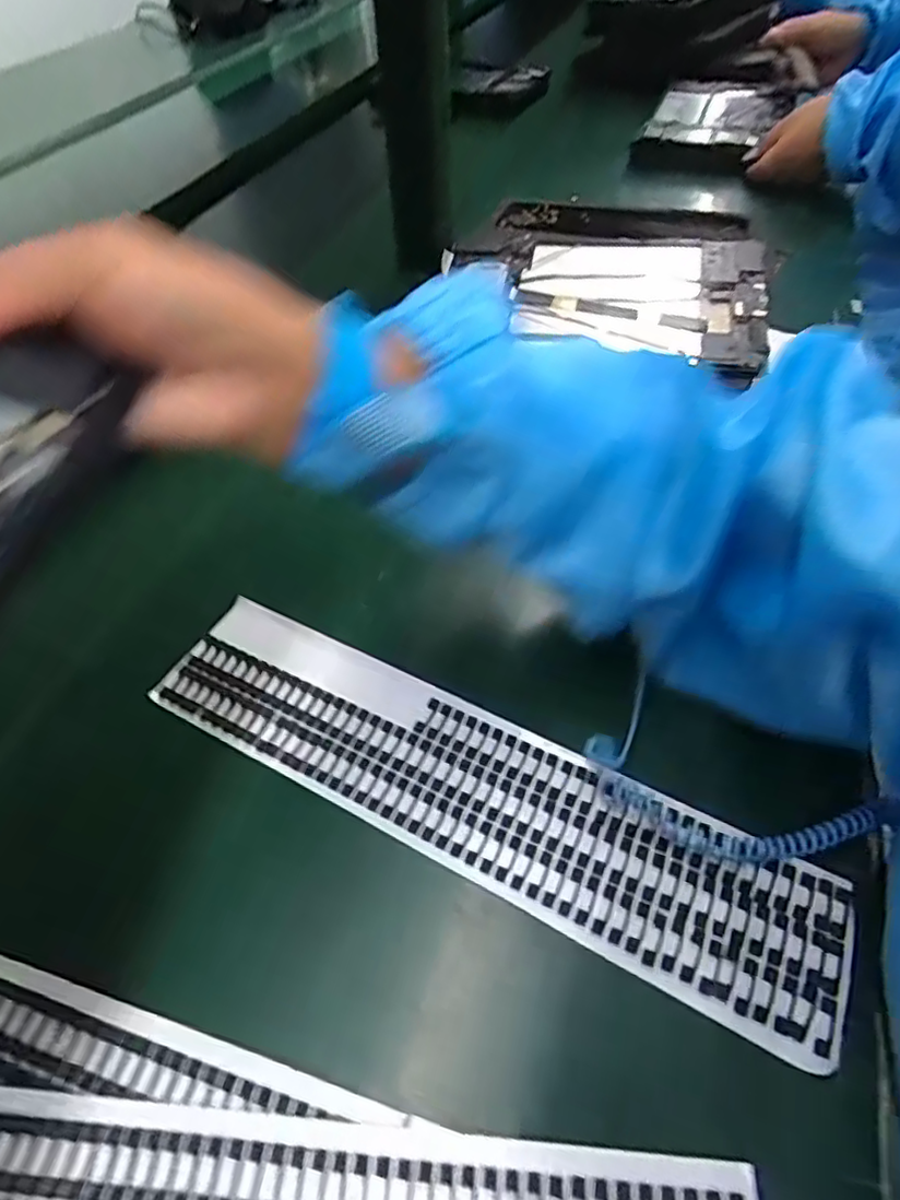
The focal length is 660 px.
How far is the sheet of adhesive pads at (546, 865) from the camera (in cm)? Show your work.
Edges: (209, 628), (851, 991)
Actual size ≈ 33.1 cm
Apparent size = sqrt((851 - 209)^2 + (991 - 628)^2) = 738 px
Distance = focal length * actual size / apparent size = 660 * 33.1 / 738 = 29.6 cm
